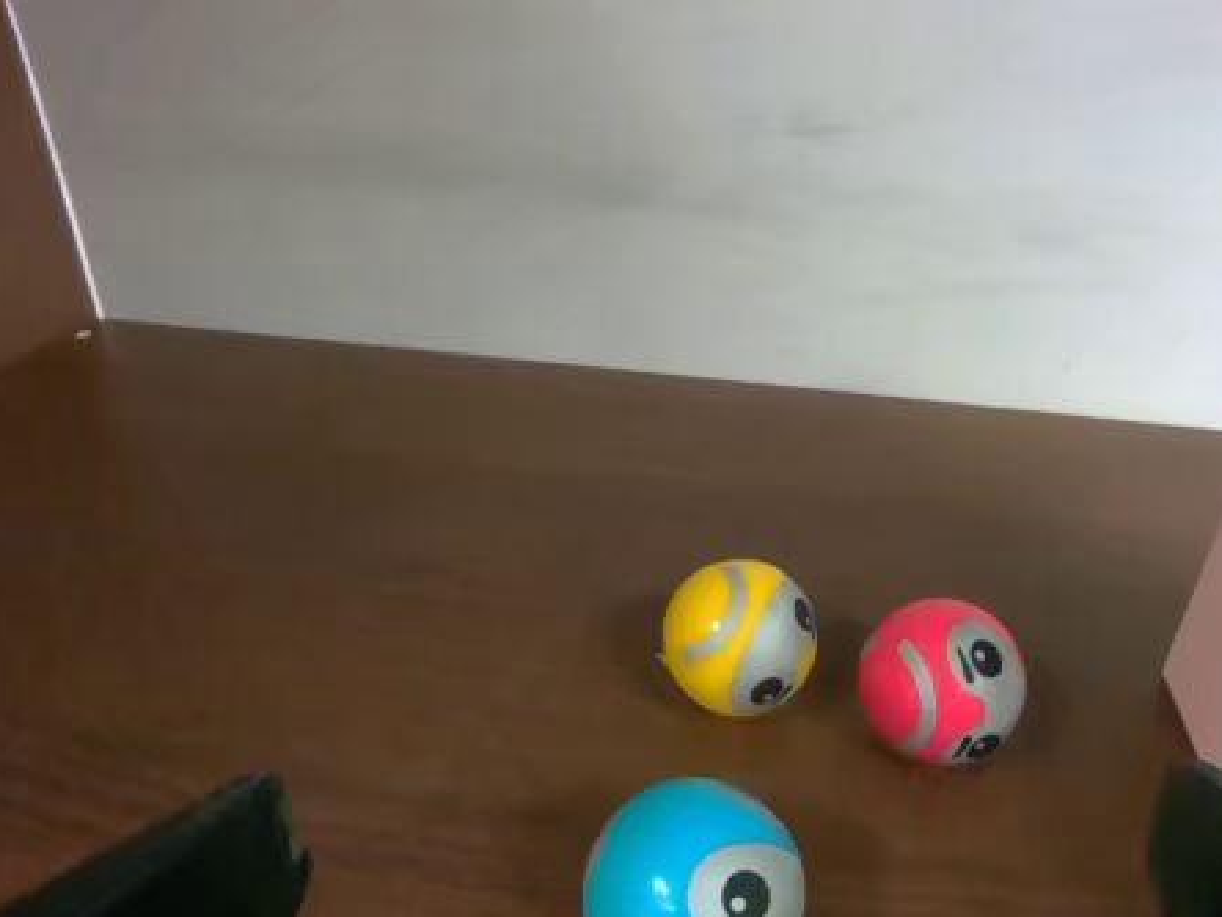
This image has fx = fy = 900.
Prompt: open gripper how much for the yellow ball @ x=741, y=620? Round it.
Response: 6 centimeters.

